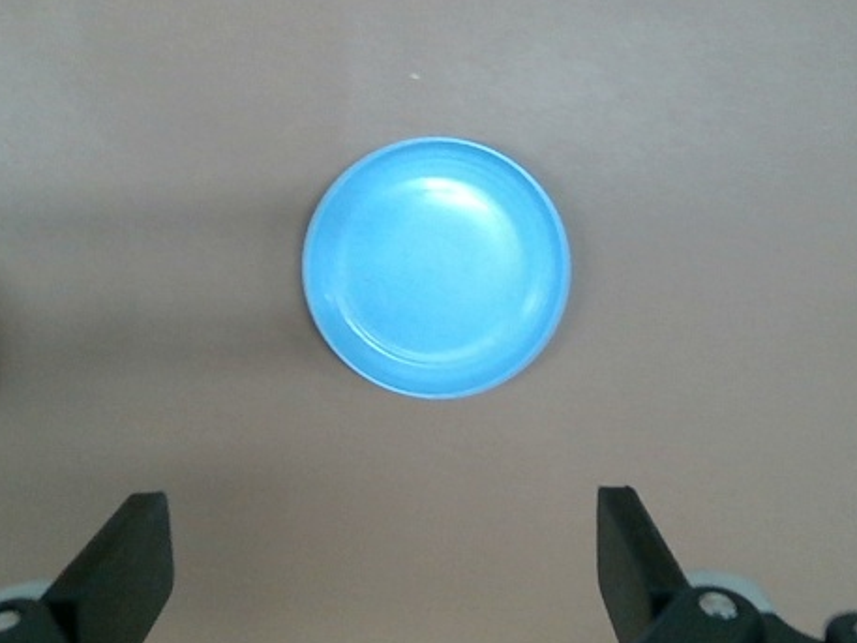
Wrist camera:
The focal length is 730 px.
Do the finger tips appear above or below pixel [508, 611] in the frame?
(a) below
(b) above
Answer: (b) above
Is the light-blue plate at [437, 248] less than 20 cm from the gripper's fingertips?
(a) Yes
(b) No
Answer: (b) No
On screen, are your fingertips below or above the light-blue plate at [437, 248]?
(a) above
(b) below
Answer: (b) below
